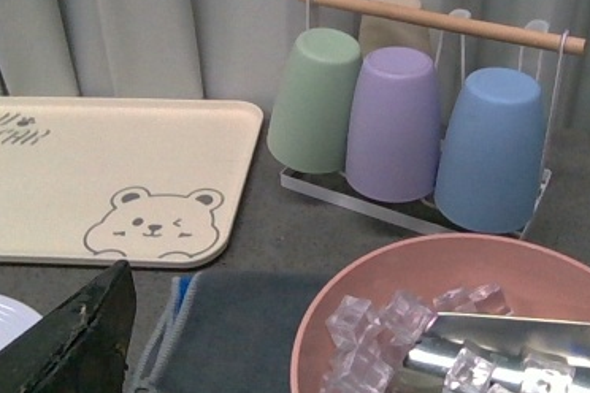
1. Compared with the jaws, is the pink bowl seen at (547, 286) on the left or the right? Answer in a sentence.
The side of the gripper that the pink bowl seen at (547, 286) is on is the right.
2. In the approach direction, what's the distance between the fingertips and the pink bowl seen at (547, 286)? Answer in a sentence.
The approach depth from the fingertips to the pink bowl seen at (547, 286) is about 21.3 centimeters.
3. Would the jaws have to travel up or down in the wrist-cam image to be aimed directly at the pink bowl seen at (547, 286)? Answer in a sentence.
Going by the hand-eye camera, the hand must shift toward the pink bowl seen at (547, 286) down.
